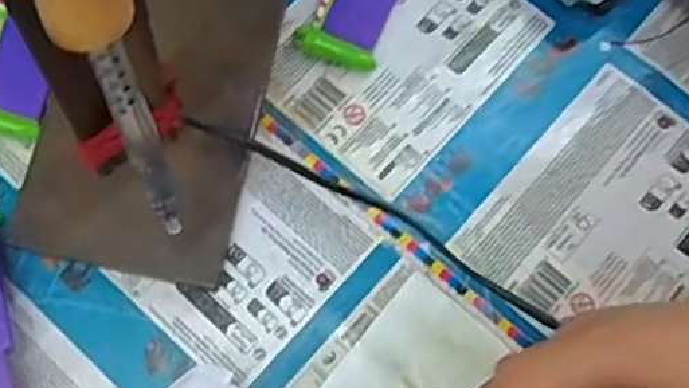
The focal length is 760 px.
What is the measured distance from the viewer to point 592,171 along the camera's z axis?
39.0cm

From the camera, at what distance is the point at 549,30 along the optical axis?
410 millimetres

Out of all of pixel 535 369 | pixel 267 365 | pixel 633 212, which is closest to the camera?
pixel 535 369

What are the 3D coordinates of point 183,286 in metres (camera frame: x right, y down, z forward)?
(-0.077, 0.044, 0.351)

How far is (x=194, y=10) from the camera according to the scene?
380 millimetres

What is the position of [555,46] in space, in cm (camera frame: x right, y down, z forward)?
(10.8, -7.6, 41.1)

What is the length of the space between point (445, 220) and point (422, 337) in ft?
0.19

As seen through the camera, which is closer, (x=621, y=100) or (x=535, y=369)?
(x=535, y=369)

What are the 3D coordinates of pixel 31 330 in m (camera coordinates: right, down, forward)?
(-0.146, 0.064, 0.337)

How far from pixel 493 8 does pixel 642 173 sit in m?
0.11

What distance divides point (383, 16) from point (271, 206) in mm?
115

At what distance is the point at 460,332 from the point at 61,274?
0.19 metres

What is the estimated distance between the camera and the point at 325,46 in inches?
15.25

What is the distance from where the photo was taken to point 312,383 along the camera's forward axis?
346 millimetres

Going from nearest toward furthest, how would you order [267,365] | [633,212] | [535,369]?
1. [535,369]
2. [267,365]
3. [633,212]

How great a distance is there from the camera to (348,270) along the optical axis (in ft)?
1.19

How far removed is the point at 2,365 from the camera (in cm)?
31.1

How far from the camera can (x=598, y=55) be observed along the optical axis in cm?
41.1

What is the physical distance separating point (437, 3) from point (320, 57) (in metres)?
0.07

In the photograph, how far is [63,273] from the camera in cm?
34.7

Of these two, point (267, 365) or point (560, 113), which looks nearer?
point (267, 365)

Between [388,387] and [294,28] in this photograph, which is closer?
[388,387]

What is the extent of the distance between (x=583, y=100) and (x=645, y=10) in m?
0.06
